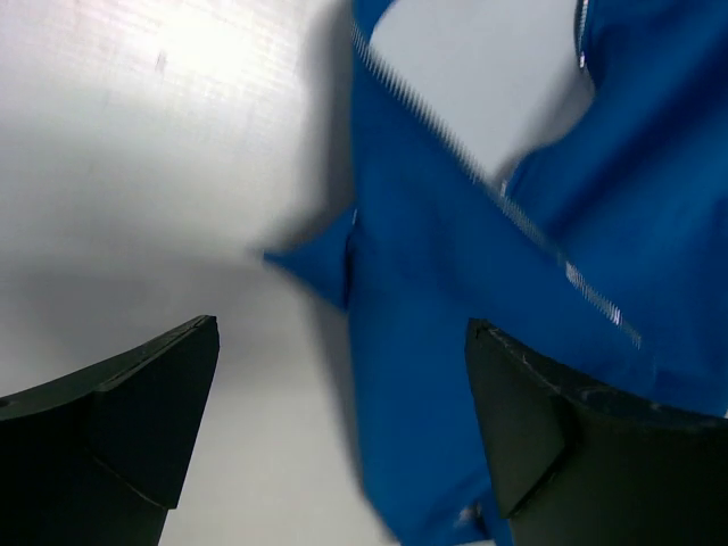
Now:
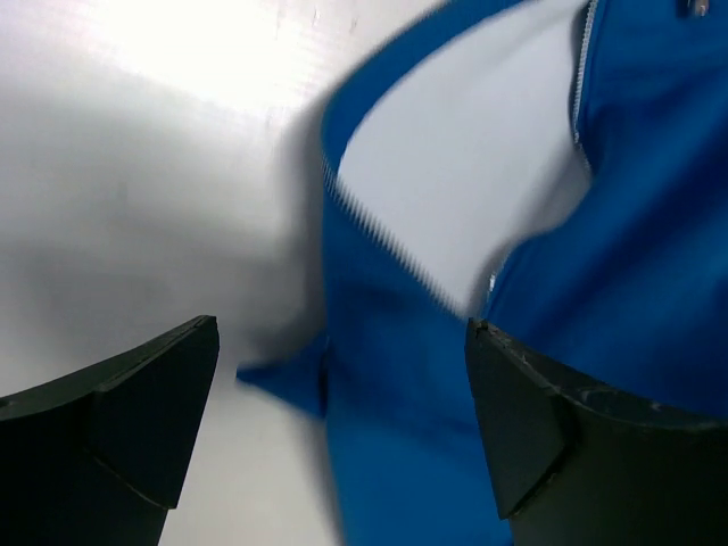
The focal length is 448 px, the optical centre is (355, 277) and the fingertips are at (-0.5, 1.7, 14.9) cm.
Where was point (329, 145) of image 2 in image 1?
[361, 13]
